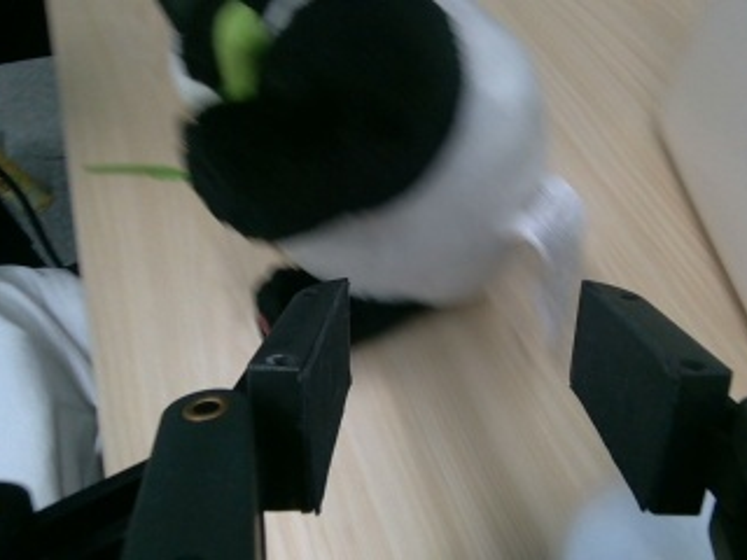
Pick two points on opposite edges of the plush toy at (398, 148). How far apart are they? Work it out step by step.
Real size ~ 11.1 cm
Edge pixels: (192, 181), (543, 126)
Apparent size = sqrt((543 - 192)**2 + (181 - 126)**2) = 355 px
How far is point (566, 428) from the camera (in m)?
0.225
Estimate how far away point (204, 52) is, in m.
0.162
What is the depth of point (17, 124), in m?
1.307
